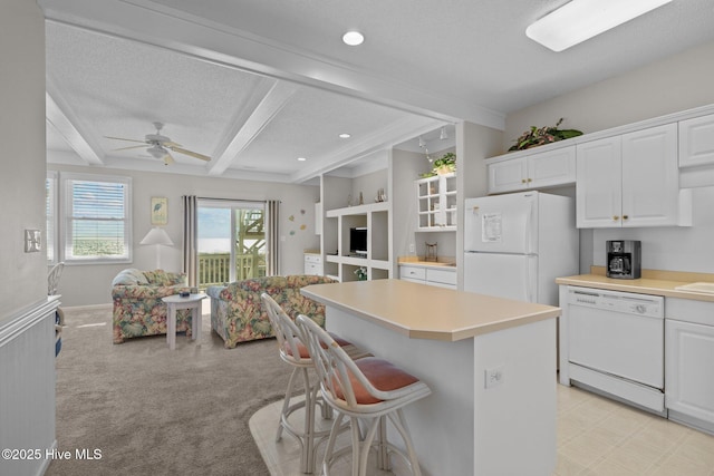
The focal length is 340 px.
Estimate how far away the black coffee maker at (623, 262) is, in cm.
286.7
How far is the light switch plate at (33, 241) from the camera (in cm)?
170.0
